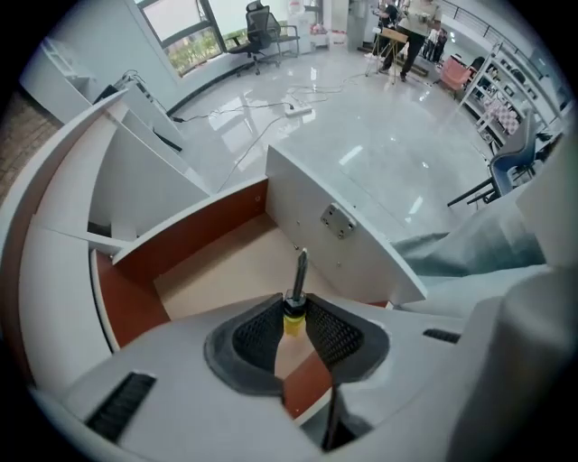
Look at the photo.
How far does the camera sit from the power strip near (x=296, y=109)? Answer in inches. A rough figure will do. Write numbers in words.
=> Thirty-six inches
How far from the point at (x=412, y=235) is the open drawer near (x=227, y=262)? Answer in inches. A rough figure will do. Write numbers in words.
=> Thirty-six inches
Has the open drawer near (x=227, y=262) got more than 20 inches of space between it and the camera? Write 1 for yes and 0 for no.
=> 0
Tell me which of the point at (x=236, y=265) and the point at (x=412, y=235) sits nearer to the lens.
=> The point at (x=236, y=265)
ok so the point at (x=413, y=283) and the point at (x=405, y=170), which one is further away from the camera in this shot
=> The point at (x=405, y=170)
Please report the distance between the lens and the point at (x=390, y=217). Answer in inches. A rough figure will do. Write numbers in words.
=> Twenty-seven inches
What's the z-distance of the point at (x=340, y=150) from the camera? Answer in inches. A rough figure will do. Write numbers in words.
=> Thirty-two inches
